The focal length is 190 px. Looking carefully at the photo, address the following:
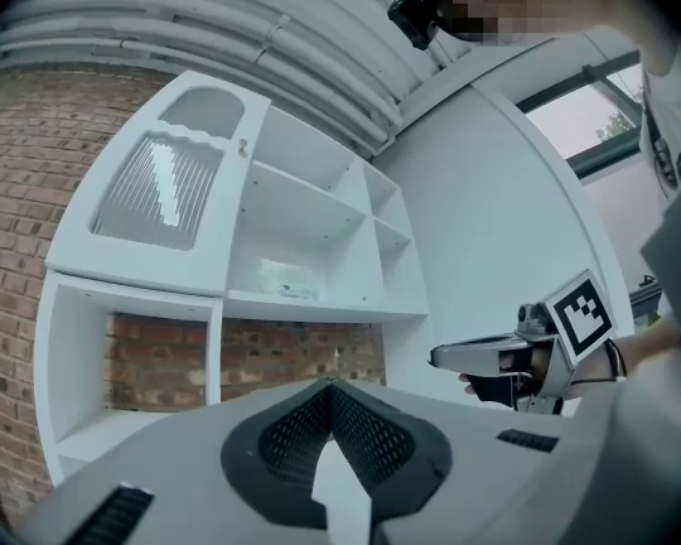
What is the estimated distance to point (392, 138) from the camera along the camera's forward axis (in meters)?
1.229

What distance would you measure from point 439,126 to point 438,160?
1.060 ft

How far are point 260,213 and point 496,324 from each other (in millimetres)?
1061

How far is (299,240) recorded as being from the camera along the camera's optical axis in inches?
28.18

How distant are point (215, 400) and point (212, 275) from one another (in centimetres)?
18.8

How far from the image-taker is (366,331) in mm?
909

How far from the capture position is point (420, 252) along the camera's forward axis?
108.5cm

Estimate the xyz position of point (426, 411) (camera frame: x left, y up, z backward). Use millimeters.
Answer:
(-35, -56, -62)

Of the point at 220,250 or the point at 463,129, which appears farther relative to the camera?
the point at 463,129

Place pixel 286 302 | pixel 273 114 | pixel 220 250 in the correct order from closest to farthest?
pixel 220 250
pixel 286 302
pixel 273 114

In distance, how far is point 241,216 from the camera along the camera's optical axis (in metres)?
0.558

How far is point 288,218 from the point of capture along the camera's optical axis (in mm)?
607

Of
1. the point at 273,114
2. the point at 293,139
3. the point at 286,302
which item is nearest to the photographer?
the point at 286,302

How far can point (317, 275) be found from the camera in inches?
28.46

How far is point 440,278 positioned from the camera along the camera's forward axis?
96.5 centimetres

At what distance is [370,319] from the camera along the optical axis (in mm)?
690

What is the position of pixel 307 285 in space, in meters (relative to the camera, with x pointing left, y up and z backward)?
(0.073, -0.029, -0.412)

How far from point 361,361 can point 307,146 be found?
3.106 feet

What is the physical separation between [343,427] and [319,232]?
66.9 cm

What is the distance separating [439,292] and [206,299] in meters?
1.020

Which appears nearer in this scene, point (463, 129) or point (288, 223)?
point (288, 223)

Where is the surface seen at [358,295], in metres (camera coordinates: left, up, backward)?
(-0.058, -0.074, -0.597)

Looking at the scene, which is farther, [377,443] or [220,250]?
[220,250]
